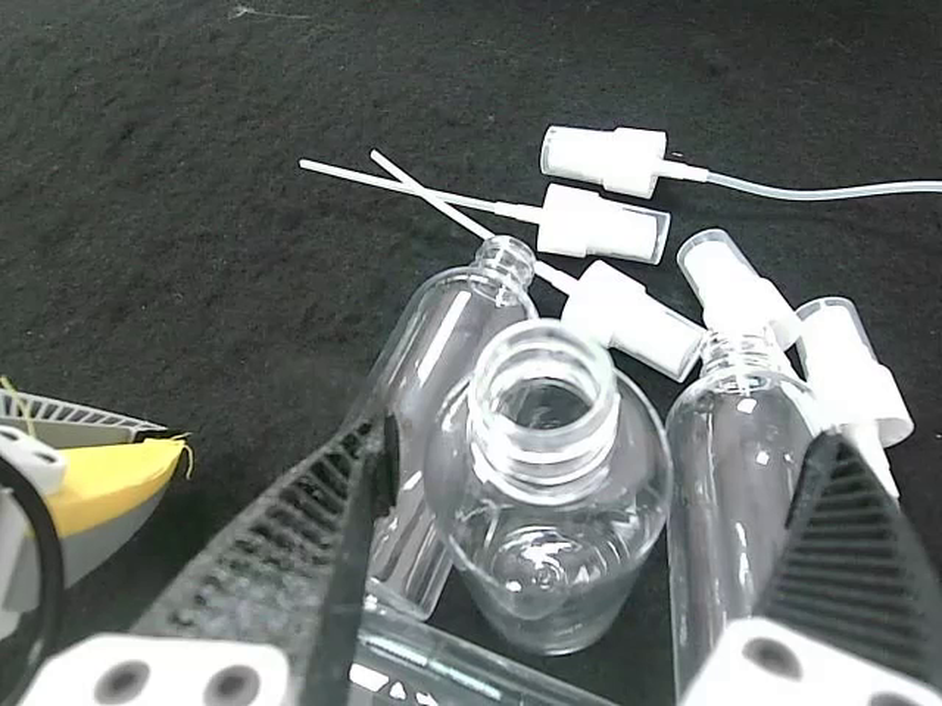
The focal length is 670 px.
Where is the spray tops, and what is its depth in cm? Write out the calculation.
Pixel: (602, 159)
Edge pixels: (542, 149), (708, 172)
Apparent size = √((708 − 542)² + (172 − 149)²) = 168 px
Actual size ≈ 5.9 cm
Distance = focal length × actual size / apparent size = 670 × 5.9 / 168 = 23.5 cm
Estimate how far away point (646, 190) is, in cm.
23.4
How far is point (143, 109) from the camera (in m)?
0.311
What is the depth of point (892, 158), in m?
0.236
